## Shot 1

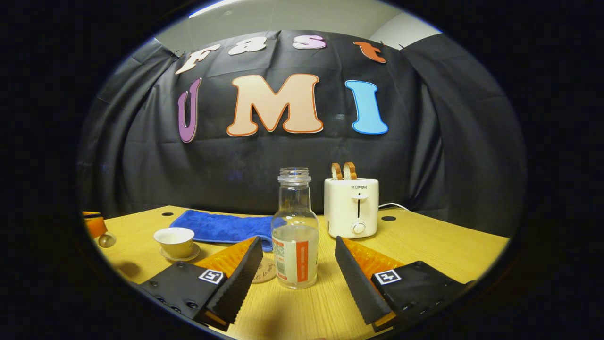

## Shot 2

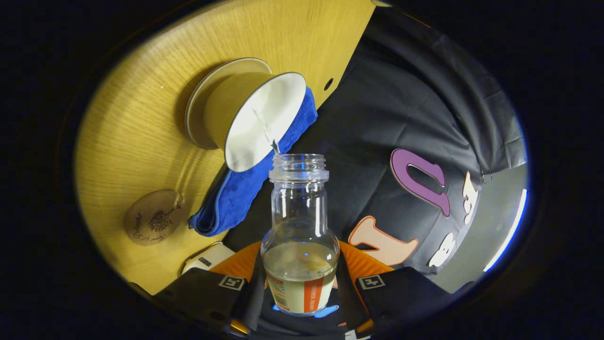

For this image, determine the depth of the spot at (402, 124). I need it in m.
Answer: 0.488 m, roughly.
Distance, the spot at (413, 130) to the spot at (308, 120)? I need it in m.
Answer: My estimate is 0.448 m.
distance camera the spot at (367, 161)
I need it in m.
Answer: Depth: 0.545 m.
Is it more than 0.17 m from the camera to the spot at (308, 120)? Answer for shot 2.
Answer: Yes.
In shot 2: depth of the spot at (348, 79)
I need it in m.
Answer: Roughly 0.527 m from the viewpoint.
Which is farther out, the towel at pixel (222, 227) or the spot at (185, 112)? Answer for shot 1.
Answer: The spot at (185, 112) is the farther one.
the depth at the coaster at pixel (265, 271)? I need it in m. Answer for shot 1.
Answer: It's about 0.225 m away.
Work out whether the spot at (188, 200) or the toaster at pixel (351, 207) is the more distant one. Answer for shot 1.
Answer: The spot at (188, 200), I'd say.
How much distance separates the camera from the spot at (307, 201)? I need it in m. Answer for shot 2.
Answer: I'd say 0.100 m.
